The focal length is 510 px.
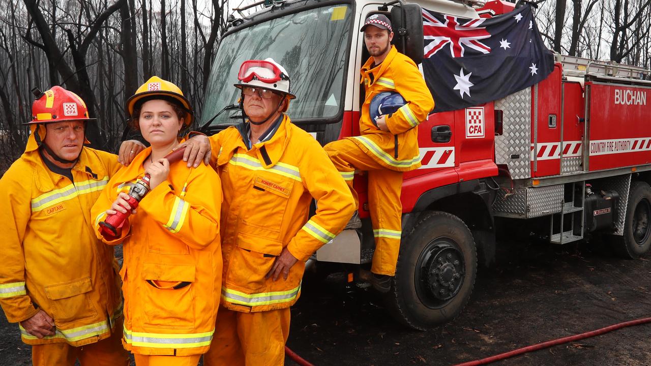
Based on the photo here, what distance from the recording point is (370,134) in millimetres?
3414

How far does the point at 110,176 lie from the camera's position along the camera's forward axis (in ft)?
9.17

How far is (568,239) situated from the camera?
555 centimetres

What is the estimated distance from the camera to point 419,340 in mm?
4020

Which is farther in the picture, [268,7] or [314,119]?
[268,7]

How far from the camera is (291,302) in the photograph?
2.58 m

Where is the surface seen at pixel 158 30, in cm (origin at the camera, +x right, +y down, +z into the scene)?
(-598, -547, 1845)

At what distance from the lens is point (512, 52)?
455cm

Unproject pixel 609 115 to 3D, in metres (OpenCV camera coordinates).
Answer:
(3.15, -0.75, 5.71)

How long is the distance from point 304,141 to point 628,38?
74.4ft

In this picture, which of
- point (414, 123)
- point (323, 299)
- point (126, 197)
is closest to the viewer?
point (126, 197)

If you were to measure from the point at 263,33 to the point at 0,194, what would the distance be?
7.72ft

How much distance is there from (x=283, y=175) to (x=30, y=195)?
121 centimetres

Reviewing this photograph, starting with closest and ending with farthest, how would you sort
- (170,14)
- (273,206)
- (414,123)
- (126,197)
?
(126,197)
(273,206)
(414,123)
(170,14)

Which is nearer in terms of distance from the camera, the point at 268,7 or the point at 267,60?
the point at 267,60

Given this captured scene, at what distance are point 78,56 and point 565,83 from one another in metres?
8.03

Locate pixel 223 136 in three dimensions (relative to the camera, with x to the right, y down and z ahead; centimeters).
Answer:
(-53, -24, 268)

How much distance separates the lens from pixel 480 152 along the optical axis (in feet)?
14.2

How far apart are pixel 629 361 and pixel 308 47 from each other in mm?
3228

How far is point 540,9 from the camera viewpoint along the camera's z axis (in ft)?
75.0

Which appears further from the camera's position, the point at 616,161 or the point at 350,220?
the point at 616,161

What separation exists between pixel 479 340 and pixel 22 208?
3.29 m

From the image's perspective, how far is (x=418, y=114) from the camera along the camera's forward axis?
3303mm
